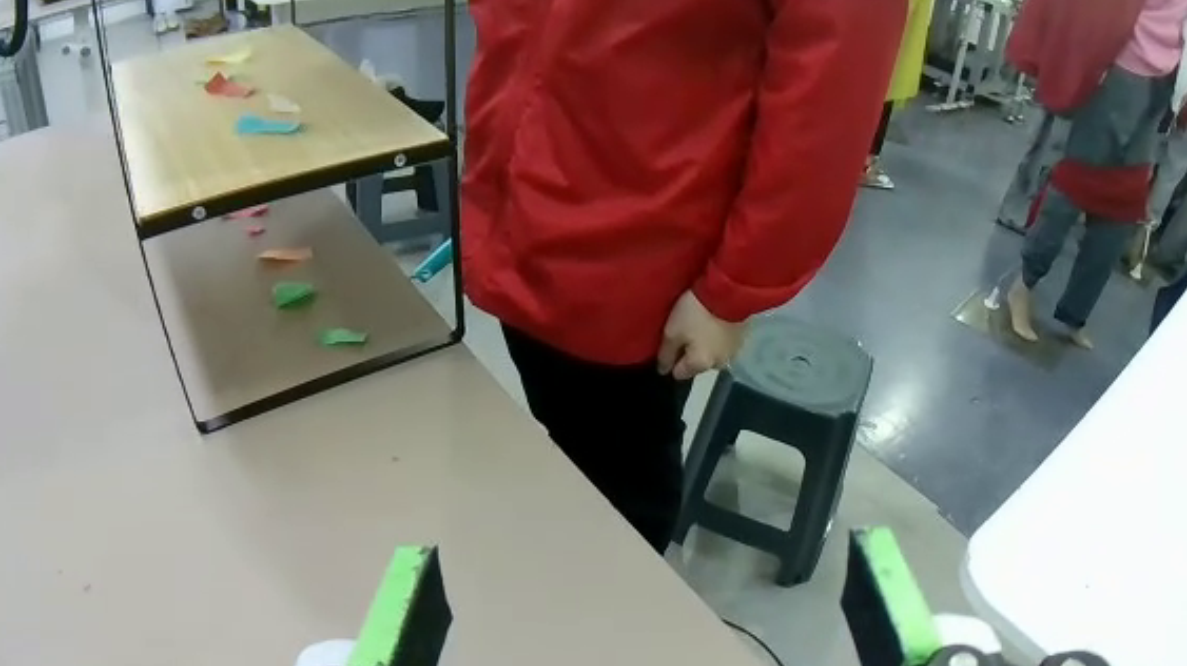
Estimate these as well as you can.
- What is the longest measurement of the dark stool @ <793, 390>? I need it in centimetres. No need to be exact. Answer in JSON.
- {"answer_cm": 43}
